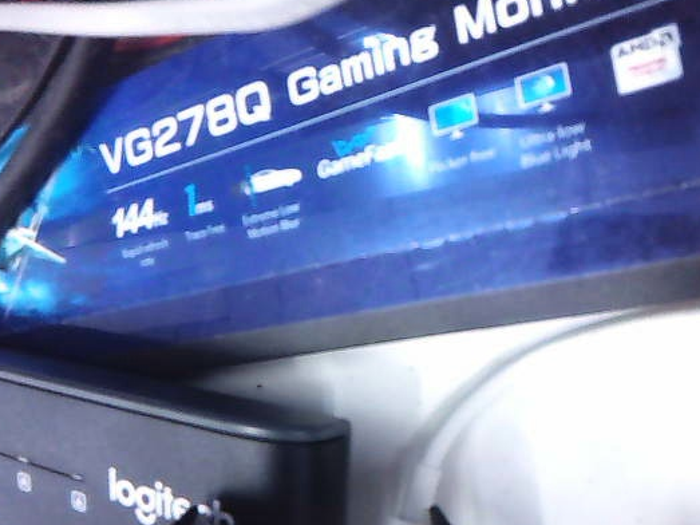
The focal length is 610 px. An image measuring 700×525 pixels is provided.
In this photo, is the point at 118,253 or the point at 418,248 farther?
the point at 118,253

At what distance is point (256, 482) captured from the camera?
0.321ft

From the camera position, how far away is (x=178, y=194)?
0.130 metres

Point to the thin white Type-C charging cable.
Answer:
(408, 488)

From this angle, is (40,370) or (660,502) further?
(40,370)

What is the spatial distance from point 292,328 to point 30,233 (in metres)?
0.077

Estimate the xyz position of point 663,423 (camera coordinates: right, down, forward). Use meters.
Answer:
(0.049, 0.025, 0.093)

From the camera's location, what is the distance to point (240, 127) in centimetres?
12.2

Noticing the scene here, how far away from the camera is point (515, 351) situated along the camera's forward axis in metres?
0.104

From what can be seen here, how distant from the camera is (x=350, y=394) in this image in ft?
0.393

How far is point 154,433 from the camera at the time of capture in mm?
106

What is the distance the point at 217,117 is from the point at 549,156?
0.219 ft

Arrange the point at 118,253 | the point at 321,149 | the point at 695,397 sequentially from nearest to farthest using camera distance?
the point at 695,397
the point at 321,149
the point at 118,253

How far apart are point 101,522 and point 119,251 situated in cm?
5.7

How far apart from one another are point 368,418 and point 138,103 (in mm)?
83

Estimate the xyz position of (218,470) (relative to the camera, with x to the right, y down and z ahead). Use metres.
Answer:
(-0.022, 0.034, 0.100)

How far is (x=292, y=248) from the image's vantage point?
0.384ft

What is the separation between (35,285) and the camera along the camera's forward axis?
0.151 metres
